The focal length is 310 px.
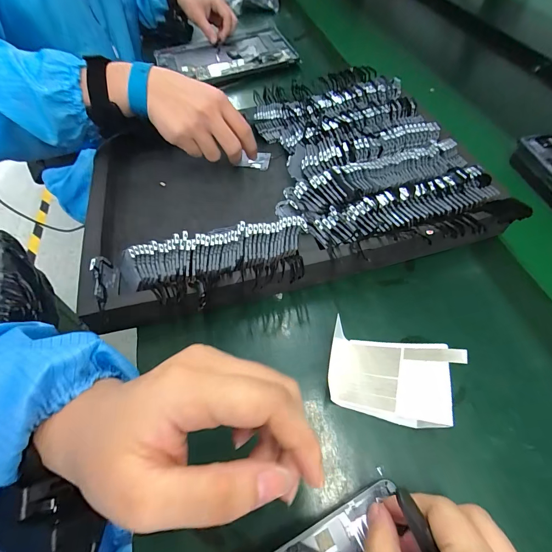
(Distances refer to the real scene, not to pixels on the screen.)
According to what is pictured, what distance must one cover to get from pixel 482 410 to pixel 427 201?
0.626 ft

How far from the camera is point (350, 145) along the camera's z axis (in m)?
0.374

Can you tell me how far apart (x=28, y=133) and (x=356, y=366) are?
41.6 centimetres

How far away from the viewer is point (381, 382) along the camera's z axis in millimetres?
251

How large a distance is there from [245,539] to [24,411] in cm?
16.5

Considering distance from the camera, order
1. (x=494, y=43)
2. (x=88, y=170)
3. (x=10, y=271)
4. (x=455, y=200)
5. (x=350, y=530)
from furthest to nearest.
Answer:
1. (x=494, y=43)
2. (x=88, y=170)
3. (x=10, y=271)
4. (x=455, y=200)
5. (x=350, y=530)

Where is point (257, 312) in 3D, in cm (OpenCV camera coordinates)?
(-1.9, 3.7, 31.7)

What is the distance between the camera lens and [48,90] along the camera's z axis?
31.7 centimetres

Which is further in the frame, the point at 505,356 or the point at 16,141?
the point at 16,141

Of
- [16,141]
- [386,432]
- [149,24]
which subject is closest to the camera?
[386,432]

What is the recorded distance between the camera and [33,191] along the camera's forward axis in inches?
64.78

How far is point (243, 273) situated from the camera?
0.291 m

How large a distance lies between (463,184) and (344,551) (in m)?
0.325

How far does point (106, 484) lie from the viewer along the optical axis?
0.131m

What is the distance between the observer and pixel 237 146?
35.7 centimetres

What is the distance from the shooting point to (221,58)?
0.621 meters

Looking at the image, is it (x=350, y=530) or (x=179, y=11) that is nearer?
(x=350, y=530)

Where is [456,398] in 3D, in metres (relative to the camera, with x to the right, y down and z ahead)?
(0.146, 0.099, 0.253)

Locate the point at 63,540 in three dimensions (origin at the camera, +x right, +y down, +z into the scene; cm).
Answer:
(-11.2, 14.0, 16.5)

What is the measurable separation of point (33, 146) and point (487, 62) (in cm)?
152.7

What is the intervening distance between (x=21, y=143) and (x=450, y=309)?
49.5 centimetres

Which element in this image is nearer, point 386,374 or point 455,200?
point 386,374

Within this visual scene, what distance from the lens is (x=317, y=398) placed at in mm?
262
